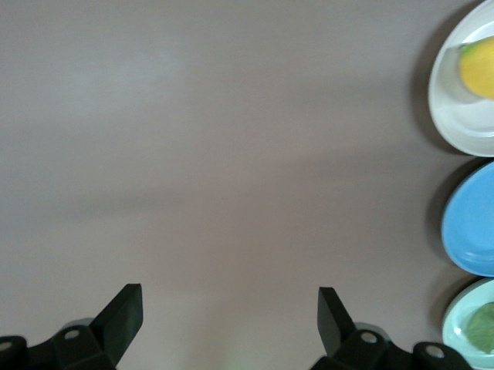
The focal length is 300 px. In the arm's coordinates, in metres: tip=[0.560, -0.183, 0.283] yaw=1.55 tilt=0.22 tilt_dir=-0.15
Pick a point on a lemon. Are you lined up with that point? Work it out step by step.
Lemon: pixel (475, 63)
Going straight down, the gripper lands at: (247, 172)
Gap right in the image ≈ 0.263 m
Gap up in the image ≈ 0.138 m
Image right, in the arm's axes = (cos(yaw), sin(yaw)) = (cos(1.55), sin(1.55)) = (0.021, 1.000)
Image up, in the arm's axes = (-sin(yaw), cos(yaw)) = (-1.000, 0.021)
Move = gap right · image right + gap up · image up = 0.263 · (0.021, 1.000) + 0.138 · (-1.000, 0.021) = (-0.132, 0.266) m
Target = tip + move = (0.560, -0.183) + (-0.132, 0.266) = (0.428, 0.083) m
Distance to move = √((-0.132)² + 0.266²) = 0.297 m
Lined up (within 0.02 m)? 0.297 ≥ 0.02, so no
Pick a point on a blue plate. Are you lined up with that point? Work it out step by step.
Blue plate: pixel (467, 230)
Going straight down, the gripper lands at: (247, 172)
Gap right in the image ≈ 0.325 m
Gap up in the image ≈ -0.090 m
Image right, in the arm's axes = (cos(yaw), sin(yaw)) = (cos(1.55), sin(1.55)) = (0.021, 1.000)
Image up, in the arm's axes = (-sin(yaw), cos(yaw)) = (-1.000, 0.021)
Move = gap right · image right + gap up · image up = 0.325 · (0.021, 1.000) + (-0.090) · (-1.000, 0.021) = (0.097, 0.323) m
Target = tip + move = (0.560, -0.183) + (0.097, 0.323) = (0.657, 0.140) m
Distance to move = √(0.097² + 0.323²) = 0.337 m
Lined up (within 0.02 m)? 0.337 ≥ 0.02, so no
